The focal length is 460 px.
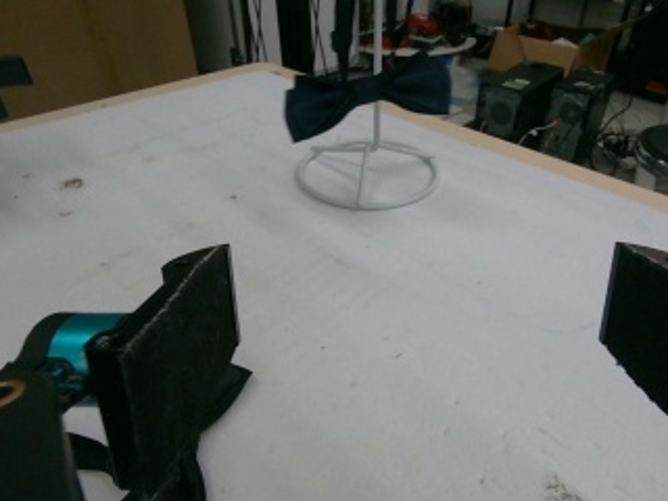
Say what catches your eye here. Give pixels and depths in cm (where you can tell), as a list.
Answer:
- bare white mat [470, 301]: 29.6 cm
- loose bow tie [195, 437]

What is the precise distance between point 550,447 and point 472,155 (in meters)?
0.324

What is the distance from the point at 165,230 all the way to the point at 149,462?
323 millimetres

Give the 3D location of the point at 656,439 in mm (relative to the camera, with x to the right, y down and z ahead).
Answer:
(161, 94, 212)

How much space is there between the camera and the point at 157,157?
478mm

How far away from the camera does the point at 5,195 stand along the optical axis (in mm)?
425

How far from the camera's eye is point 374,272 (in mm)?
323

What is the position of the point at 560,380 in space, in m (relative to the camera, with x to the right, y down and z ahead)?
(0.126, 0.073, 0.242)

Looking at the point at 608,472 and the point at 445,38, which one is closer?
the point at 608,472

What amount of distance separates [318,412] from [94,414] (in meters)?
0.115

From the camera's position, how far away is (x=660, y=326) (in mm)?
78

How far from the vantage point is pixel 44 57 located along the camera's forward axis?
165.8 cm

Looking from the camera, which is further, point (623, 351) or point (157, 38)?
point (157, 38)

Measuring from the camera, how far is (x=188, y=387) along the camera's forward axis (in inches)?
3.16

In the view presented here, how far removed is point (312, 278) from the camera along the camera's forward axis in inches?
12.59

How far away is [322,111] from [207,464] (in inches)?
9.26

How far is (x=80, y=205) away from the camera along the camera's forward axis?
406 mm

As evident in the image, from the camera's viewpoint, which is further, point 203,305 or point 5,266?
point 5,266
